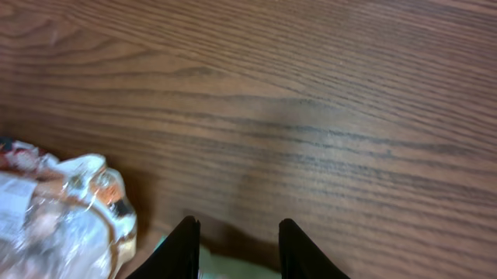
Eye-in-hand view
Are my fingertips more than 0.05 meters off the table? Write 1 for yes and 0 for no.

1

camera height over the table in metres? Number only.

0.180

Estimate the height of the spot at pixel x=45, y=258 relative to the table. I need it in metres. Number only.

0.016

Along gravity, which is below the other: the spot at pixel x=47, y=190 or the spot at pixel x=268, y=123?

spot at pixel x=268, y=123

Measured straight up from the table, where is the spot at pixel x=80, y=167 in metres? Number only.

0.022

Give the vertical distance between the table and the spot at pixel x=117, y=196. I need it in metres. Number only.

0.015

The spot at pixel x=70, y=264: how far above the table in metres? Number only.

0.016

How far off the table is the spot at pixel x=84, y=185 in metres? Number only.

0.019

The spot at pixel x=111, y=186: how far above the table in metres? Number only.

0.017

